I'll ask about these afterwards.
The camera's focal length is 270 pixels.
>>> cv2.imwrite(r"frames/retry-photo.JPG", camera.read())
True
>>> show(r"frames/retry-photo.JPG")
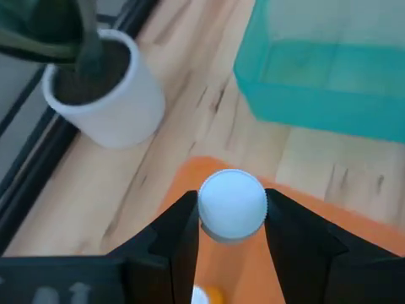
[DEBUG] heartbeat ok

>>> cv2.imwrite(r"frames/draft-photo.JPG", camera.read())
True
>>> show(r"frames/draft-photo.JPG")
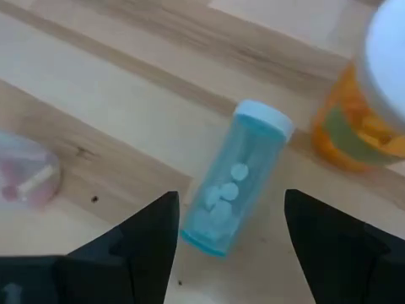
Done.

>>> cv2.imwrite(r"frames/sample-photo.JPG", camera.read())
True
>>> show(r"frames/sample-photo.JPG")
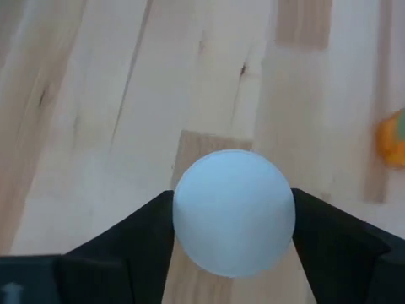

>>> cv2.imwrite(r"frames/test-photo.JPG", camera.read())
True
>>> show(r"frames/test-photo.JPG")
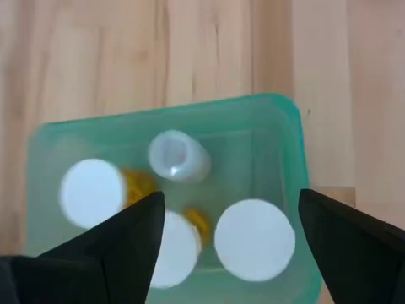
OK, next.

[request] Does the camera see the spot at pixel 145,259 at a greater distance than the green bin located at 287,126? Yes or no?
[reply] no
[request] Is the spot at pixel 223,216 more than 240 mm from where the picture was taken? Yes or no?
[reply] no
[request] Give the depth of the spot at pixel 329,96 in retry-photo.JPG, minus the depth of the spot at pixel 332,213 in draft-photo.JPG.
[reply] 118 mm
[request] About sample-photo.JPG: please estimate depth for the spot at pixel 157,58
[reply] 191 mm
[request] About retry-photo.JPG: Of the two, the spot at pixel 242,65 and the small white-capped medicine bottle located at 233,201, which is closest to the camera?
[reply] the small white-capped medicine bottle located at 233,201
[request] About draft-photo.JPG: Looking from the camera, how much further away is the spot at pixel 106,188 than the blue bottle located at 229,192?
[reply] 21 mm
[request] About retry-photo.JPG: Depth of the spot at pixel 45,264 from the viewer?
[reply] 35 mm
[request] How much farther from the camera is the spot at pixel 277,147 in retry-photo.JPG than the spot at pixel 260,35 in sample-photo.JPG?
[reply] 61 mm
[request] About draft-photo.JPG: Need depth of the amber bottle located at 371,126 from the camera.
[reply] 75 mm
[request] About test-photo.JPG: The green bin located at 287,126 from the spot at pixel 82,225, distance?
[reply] 168 mm
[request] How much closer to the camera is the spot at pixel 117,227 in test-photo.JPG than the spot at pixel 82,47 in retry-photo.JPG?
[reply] 129 mm
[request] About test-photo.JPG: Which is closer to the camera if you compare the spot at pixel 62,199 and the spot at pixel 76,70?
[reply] the spot at pixel 62,199
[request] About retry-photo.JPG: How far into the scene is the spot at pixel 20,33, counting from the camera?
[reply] 173 mm
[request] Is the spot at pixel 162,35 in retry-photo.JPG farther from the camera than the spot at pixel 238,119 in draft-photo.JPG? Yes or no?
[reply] yes
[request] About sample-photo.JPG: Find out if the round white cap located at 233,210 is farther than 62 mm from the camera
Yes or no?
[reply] yes
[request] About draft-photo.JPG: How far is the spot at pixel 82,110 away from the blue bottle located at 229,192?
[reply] 91 mm
